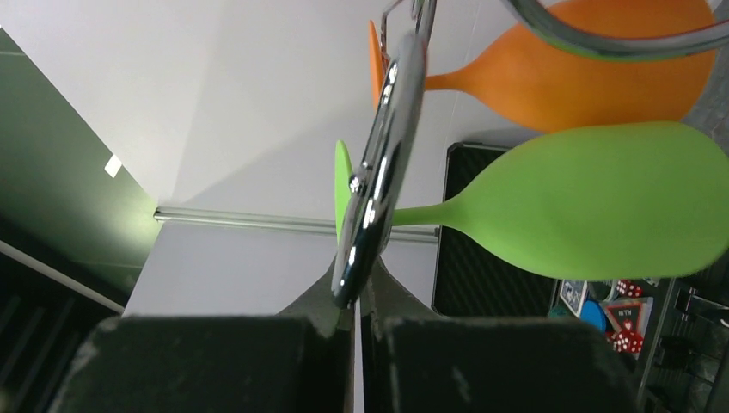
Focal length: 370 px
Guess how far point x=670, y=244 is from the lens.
approx. 154 mm

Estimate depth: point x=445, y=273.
approx. 694 mm

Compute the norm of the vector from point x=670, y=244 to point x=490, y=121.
approx. 484 mm

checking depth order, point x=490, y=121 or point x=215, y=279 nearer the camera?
point x=490, y=121

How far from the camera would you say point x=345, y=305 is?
approx. 84 mm

